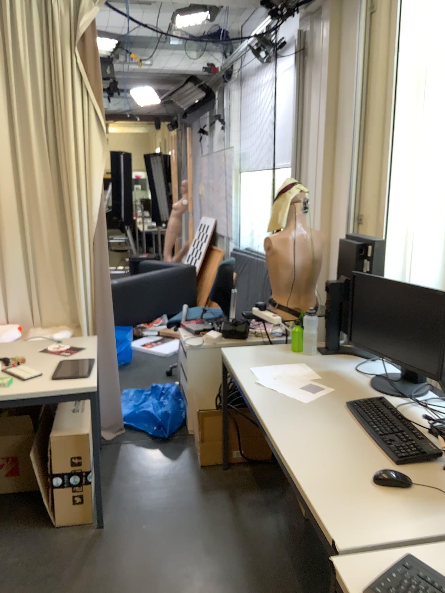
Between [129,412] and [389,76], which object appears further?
[129,412]

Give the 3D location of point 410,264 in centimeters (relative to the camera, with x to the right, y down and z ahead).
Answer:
(109, -15, 288)

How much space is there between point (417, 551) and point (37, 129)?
283cm

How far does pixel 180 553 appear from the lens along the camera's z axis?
2.22 m

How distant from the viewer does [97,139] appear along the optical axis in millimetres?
2939

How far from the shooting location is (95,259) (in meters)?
3.04

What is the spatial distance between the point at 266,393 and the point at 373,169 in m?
1.43

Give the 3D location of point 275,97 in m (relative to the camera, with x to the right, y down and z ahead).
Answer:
(0.50, -1.76, 4.55)

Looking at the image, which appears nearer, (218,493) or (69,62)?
(218,493)

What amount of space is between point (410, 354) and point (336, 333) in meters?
0.59

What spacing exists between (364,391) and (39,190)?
221 centimetres

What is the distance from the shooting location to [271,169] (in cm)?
481

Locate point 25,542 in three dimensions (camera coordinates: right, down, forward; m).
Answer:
(-0.91, 1.17, 2.30)

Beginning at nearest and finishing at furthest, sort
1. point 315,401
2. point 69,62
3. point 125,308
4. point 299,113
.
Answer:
point 315,401 < point 69,62 < point 299,113 < point 125,308

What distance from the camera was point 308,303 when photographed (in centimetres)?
293

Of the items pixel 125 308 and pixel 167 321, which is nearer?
pixel 167 321

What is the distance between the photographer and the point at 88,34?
2.83 meters

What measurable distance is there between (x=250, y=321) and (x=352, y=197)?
1013 mm

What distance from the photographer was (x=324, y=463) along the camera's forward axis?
5.25 feet

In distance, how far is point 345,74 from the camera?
300 cm

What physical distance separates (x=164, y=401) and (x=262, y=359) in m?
1.11

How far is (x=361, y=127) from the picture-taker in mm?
2900

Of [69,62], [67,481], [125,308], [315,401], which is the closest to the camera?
[315,401]
